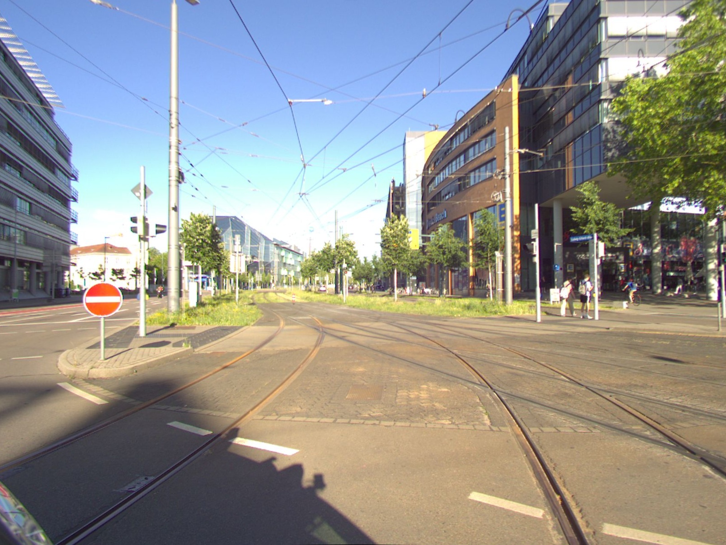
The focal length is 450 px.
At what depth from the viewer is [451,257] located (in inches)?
1883

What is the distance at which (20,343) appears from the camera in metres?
11.6

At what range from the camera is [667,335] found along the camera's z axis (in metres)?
11.0

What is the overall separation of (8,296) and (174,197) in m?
36.5

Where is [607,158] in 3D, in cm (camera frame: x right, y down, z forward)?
(1598, -722, 2989)

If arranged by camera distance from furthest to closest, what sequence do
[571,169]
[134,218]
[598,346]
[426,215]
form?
[426,215], [571,169], [134,218], [598,346]

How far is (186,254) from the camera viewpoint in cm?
2853

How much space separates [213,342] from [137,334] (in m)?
3.04

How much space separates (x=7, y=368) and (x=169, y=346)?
3198mm

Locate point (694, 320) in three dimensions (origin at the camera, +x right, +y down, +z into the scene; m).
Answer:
(9.66, 1.35, 13.39)

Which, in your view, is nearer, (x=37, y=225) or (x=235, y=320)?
(x=235, y=320)

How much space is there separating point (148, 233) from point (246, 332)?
4.05 meters

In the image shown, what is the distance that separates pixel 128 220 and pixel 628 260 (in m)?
49.7

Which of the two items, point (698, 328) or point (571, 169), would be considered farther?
point (571, 169)

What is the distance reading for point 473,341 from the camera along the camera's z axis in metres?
10.5

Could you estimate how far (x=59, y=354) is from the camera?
9274 mm

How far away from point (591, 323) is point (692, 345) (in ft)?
17.3

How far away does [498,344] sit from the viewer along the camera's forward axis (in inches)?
392

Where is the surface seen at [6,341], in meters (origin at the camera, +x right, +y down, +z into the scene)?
(-9.73, 1.82, 12.18)

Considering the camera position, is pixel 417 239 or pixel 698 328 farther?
pixel 417 239

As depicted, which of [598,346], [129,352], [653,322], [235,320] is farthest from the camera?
[235,320]

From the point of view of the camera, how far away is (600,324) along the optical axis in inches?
554

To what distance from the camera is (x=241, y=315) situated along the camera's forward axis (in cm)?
2112
